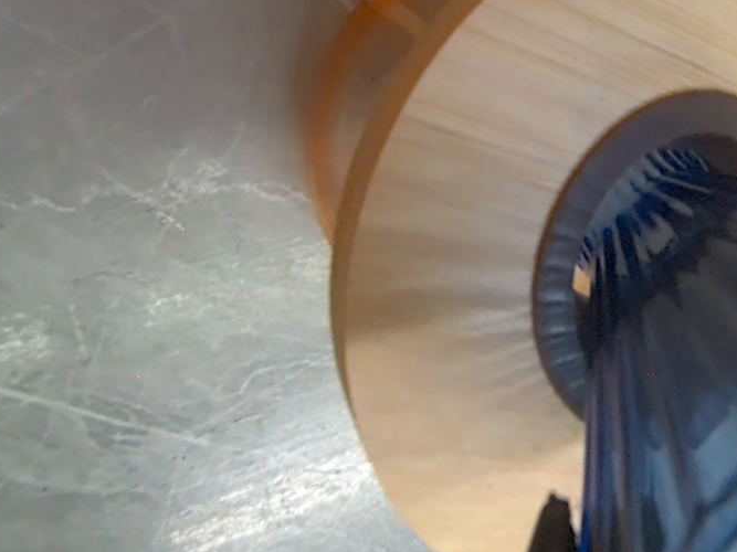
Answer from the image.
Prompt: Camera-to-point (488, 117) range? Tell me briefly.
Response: Close to 0.110m.

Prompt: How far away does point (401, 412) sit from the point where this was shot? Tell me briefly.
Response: Close to 0.130m.

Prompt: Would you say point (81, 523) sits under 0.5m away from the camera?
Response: yes

